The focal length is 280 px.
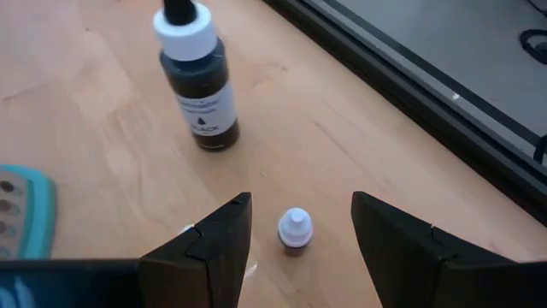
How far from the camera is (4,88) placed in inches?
9.20

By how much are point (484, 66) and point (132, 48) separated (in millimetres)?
1572

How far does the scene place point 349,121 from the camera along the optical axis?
0.698 ft

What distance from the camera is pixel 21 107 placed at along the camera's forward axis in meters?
0.223

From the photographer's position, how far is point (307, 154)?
0.199 meters

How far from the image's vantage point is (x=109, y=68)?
9.67 inches

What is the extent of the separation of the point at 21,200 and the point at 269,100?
0.173 metres

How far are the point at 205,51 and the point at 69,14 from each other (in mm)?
258

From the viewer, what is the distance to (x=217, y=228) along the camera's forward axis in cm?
7.3

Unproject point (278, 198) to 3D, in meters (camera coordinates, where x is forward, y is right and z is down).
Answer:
(0.182, 0.002, 0.028)

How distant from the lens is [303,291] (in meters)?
0.154

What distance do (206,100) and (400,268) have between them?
0.122m

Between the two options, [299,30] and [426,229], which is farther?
[299,30]

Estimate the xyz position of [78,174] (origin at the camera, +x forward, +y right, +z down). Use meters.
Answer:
(0.193, -0.139, 0.013)

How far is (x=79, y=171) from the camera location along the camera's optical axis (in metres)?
0.194

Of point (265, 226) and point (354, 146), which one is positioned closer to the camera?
point (265, 226)

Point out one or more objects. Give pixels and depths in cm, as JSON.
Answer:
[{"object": "taller dark bottle", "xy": [200, 84], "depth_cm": 14.2}, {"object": "tiny white-capped bottle", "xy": [295, 228], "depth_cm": 15.3}]

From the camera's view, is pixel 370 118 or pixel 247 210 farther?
pixel 370 118
